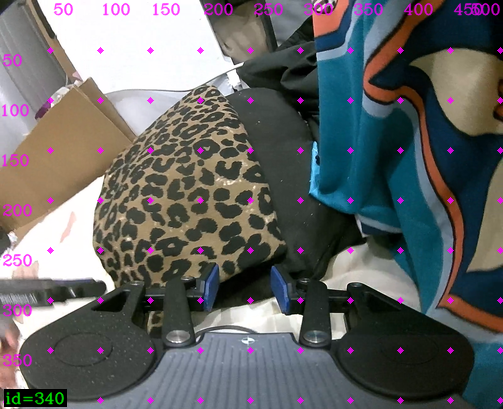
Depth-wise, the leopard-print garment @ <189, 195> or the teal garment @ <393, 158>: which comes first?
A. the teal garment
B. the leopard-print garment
A
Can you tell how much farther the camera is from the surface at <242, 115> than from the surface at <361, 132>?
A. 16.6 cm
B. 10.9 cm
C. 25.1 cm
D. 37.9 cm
A
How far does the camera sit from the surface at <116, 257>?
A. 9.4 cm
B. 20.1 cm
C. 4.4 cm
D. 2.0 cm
B
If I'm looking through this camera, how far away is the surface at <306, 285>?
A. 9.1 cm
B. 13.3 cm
A
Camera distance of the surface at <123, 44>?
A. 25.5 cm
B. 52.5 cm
A
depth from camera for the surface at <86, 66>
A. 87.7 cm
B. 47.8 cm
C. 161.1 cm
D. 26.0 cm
D
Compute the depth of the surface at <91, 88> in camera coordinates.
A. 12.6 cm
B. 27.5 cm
B
